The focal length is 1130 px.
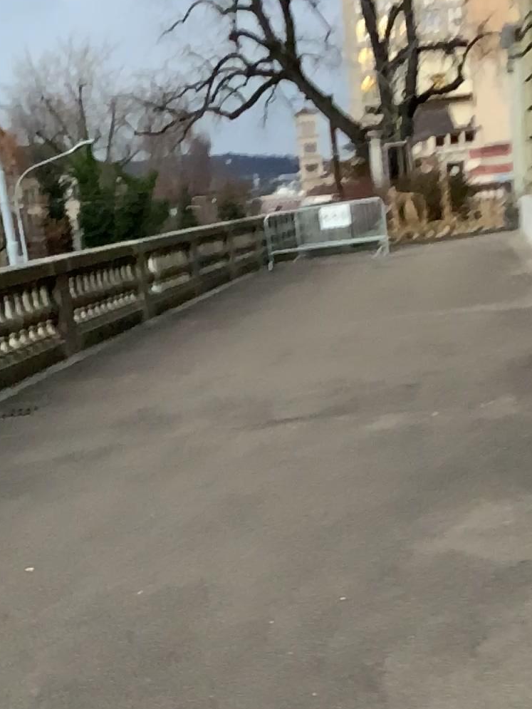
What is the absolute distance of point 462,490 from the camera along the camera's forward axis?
483 centimetres

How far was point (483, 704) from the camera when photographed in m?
2.96

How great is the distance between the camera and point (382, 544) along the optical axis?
4.34 metres

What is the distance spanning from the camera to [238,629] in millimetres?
3718

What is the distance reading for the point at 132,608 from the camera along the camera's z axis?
4.05m

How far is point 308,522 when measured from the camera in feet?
15.6
